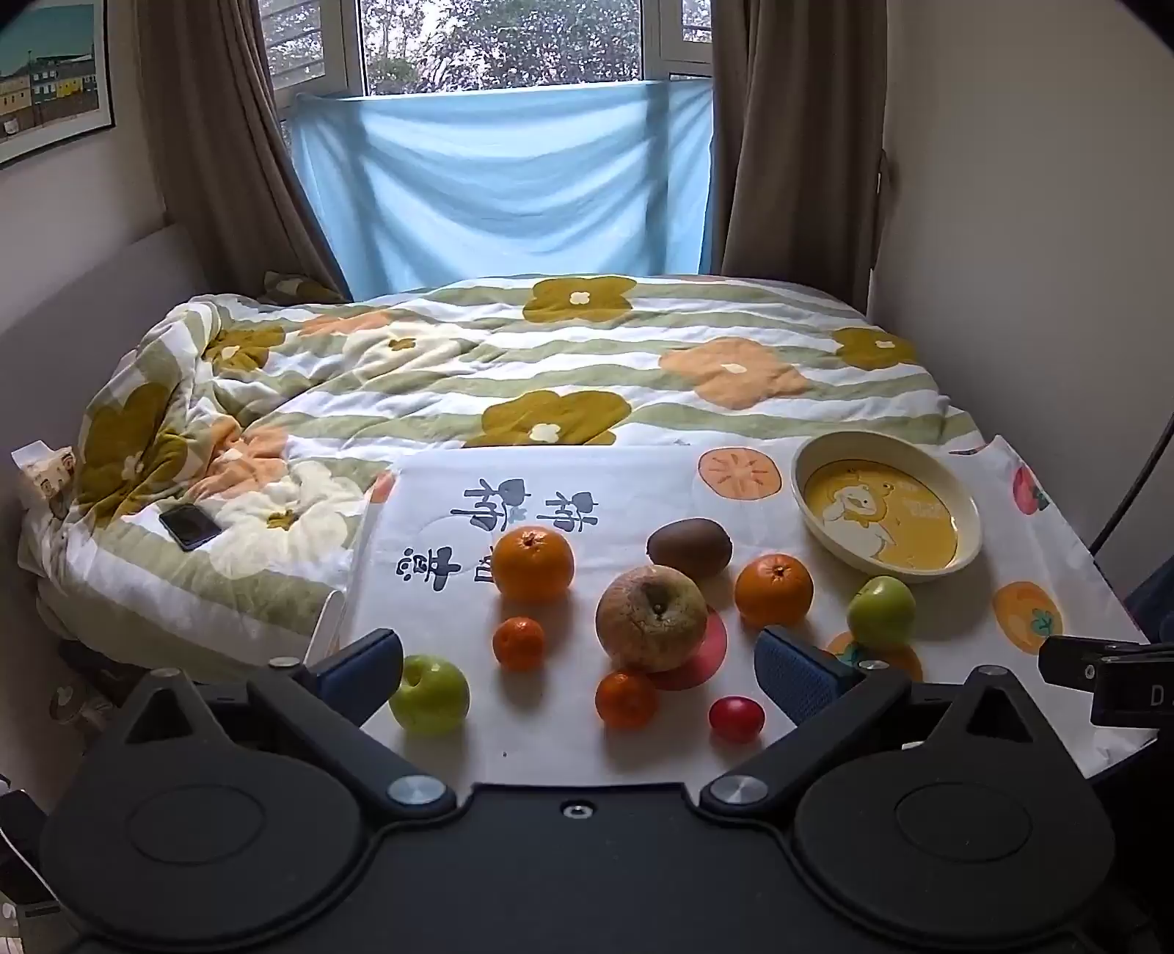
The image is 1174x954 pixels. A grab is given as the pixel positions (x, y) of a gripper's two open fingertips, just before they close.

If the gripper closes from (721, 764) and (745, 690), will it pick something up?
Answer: Yes

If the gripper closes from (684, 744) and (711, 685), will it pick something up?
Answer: No

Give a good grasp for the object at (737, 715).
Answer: [[732, 764], [735, 689]]

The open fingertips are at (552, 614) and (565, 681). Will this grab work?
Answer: No

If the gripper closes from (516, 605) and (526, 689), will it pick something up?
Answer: No

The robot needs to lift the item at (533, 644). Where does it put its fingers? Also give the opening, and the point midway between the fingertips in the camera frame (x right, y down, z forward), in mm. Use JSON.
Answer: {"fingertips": [[481, 661], [560, 645]], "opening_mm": 57, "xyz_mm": [-40, 101, 372]}

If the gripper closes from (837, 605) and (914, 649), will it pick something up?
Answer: Yes

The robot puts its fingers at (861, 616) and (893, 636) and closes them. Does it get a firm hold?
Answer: No

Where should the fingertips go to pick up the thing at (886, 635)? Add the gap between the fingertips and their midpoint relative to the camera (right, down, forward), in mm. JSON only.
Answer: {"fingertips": [[838, 601], [914, 651]], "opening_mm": 74, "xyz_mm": [225, 88, 362]}

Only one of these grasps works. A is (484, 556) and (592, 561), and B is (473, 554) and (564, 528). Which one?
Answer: A

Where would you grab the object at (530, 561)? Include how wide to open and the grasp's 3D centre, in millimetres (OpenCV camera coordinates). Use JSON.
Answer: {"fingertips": [[483, 583], [578, 554]], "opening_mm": 77, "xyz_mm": [-35, 45, 413]}

